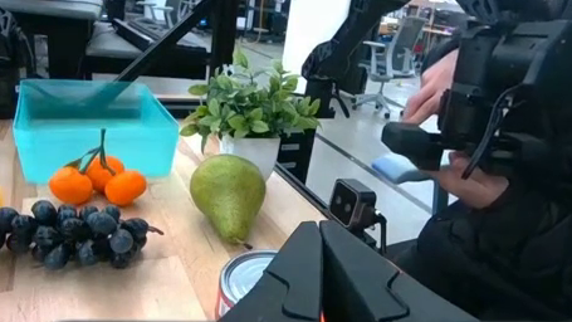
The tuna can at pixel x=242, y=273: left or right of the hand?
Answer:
Left
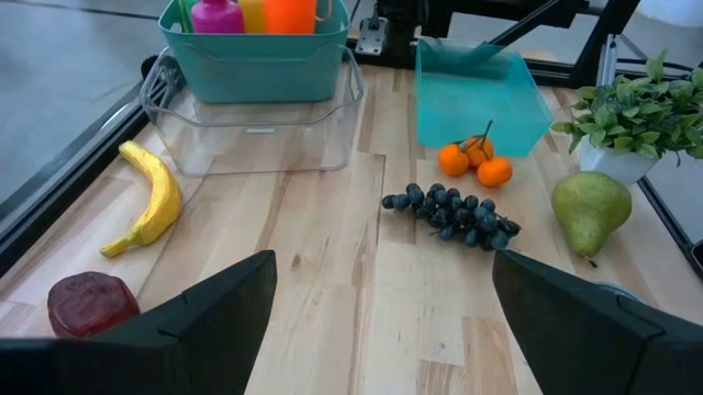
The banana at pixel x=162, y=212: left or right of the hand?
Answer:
Left
